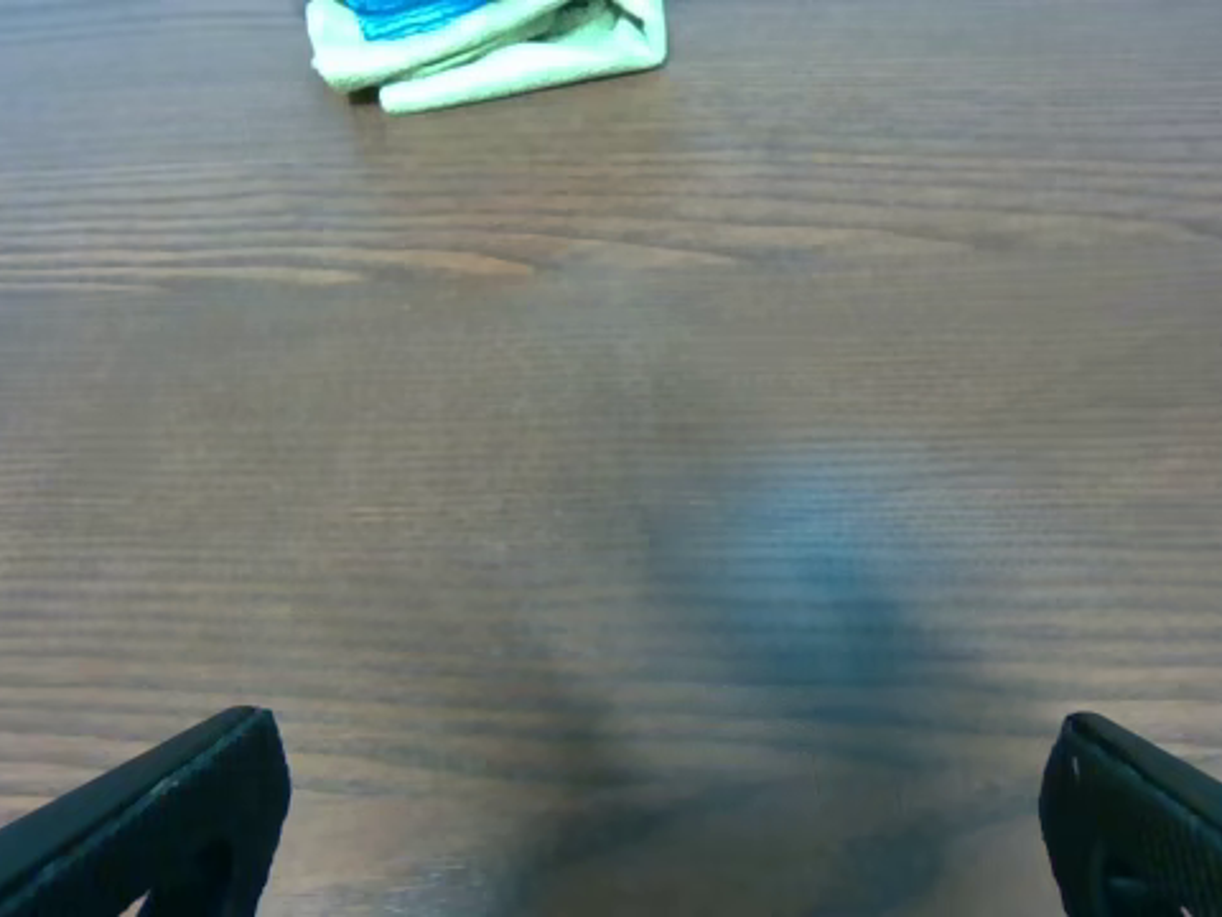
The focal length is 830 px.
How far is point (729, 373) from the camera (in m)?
0.272
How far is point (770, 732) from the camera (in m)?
0.204
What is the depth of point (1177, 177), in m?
0.324
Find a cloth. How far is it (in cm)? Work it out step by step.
Position in the image: (459, 52)
Endpoints: (314, 57), (665, 57)
Apparent size = 665 − 314 = 351 px
Physical size ≈ 15.1 cm
Distance from the camera = focal length × physical size / apparent size = 830 × 15.1 / 351 = 35.7 cm
